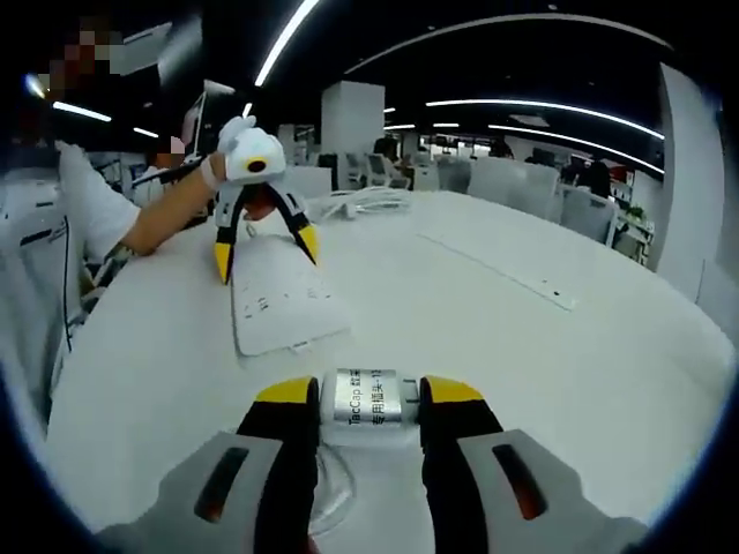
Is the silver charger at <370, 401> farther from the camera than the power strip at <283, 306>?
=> Nope
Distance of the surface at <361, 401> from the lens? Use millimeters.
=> 102 millimeters
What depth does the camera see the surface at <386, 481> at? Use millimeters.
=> 93 millimeters
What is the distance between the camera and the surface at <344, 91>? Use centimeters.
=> 377.4 centimeters
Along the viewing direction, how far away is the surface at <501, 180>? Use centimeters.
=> 95.9 centimeters
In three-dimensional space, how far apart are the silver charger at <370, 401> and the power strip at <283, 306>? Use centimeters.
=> 10.5 centimeters
